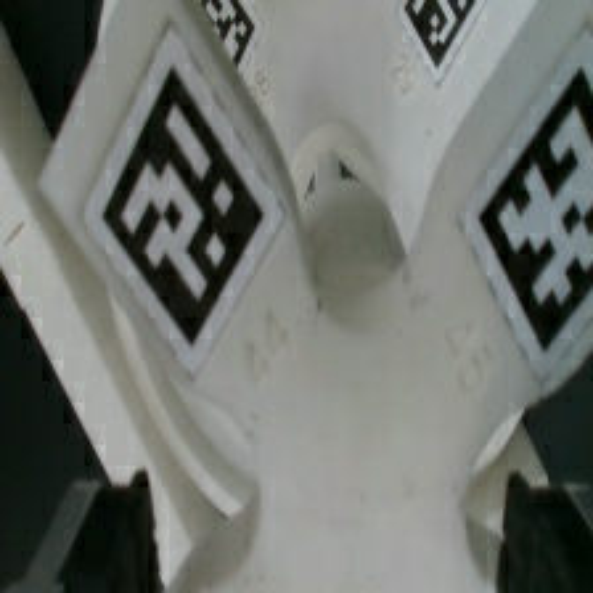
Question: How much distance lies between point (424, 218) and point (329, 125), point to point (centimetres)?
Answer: 11.1 cm

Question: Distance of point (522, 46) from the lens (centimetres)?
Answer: 6.8 cm

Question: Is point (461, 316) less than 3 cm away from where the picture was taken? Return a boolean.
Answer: False

